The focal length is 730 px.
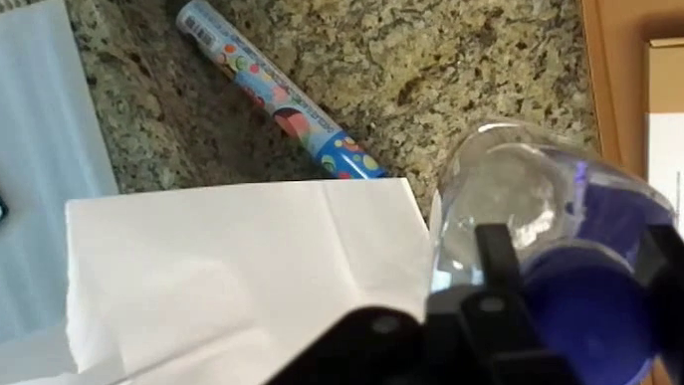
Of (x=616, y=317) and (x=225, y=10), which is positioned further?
(x=225, y=10)

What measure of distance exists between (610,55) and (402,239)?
0.21 metres

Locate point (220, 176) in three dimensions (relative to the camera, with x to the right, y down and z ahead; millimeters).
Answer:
(-100, -13, 639)

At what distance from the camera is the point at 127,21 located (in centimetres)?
60.8

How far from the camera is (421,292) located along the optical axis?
540 millimetres

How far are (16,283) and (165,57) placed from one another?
22.8 cm

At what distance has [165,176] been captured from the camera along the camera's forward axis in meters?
0.59

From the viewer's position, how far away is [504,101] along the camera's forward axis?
58.0cm

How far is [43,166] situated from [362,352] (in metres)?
0.56

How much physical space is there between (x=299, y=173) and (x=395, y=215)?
13.6 cm

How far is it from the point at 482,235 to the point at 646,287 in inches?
1.49

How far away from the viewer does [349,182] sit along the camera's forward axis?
1.682 ft

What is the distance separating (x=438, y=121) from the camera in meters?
0.61

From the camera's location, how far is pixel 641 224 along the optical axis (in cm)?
18.2

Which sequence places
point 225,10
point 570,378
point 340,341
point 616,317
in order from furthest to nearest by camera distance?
point 225,10, point 616,317, point 340,341, point 570,378

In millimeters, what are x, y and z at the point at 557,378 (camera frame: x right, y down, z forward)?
(29, 25, 95)

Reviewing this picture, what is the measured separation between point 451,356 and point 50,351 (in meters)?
0.27

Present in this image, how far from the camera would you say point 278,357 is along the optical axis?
37.0cm

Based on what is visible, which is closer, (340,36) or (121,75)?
(121,75)

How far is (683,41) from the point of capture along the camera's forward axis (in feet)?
1.61

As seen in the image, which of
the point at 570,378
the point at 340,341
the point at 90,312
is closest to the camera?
the point at 570,378

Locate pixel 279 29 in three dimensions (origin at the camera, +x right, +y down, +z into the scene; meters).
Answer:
(-0.052, -0.141, 0.649)

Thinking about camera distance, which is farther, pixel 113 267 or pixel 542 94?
pixel 542 94
